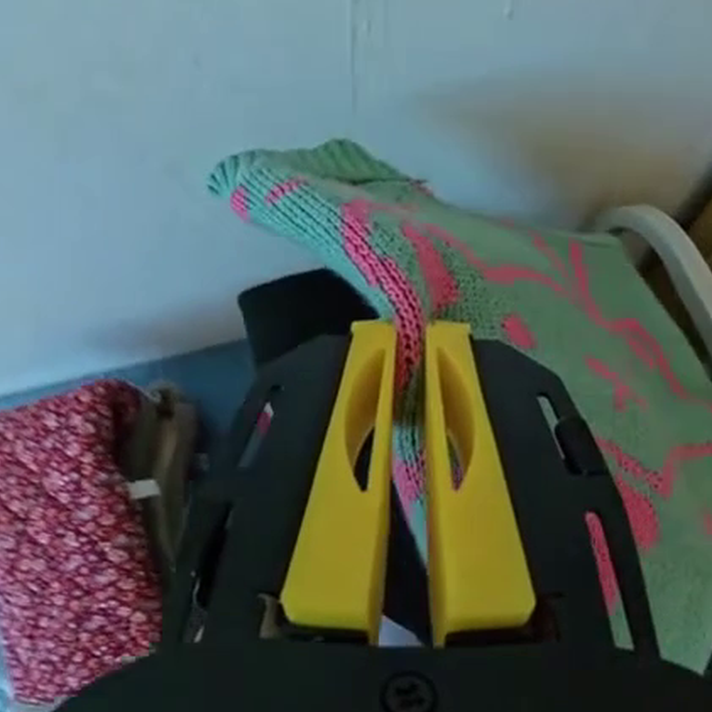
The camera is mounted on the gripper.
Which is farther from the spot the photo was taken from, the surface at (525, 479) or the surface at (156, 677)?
The surface at (525, 479)
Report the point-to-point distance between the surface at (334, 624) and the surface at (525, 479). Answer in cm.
Approximately 3.9 centimetres
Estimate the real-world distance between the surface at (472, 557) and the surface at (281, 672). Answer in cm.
Approximately 3.3 centimetres
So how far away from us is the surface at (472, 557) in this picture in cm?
Approximately 6.7 centimetres
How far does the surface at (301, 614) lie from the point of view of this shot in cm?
Approximately 6.2 centimetres
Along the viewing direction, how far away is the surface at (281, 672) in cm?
Approximately 5.0 centimetres
